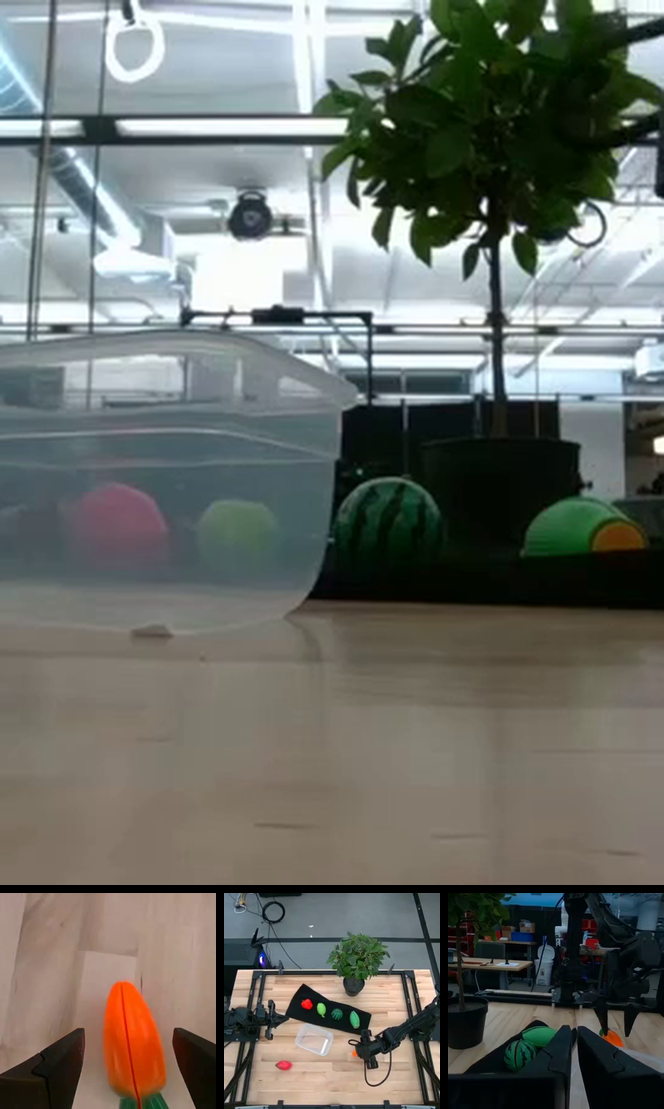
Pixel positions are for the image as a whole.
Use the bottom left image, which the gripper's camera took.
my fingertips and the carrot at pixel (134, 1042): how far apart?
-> 0.4 in
